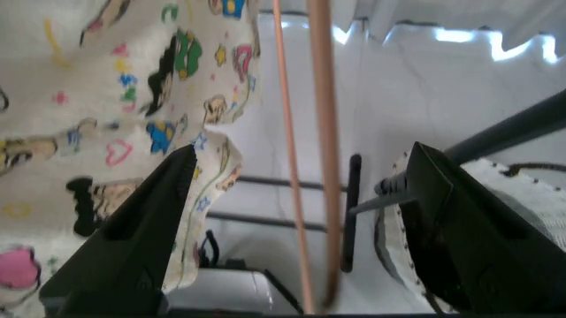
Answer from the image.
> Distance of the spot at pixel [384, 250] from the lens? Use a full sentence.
The spot at pixel [384, 250] appears at a camera distance of 0.783 m.
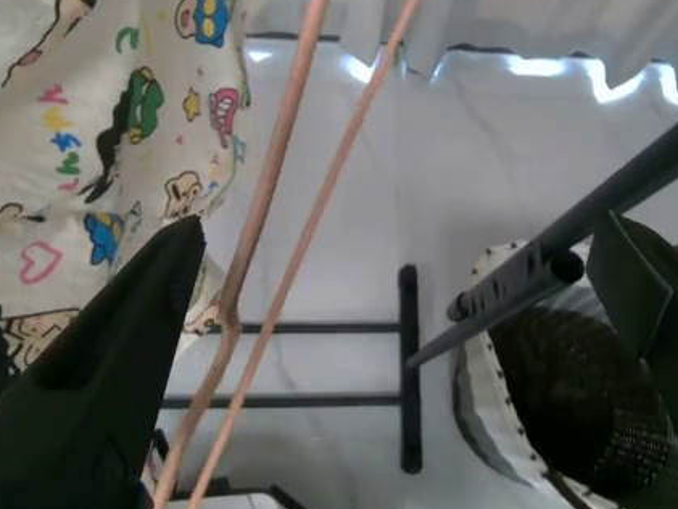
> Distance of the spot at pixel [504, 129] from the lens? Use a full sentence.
The spot at pixel [504, 129] appears at a camera distance of 1.220 m.
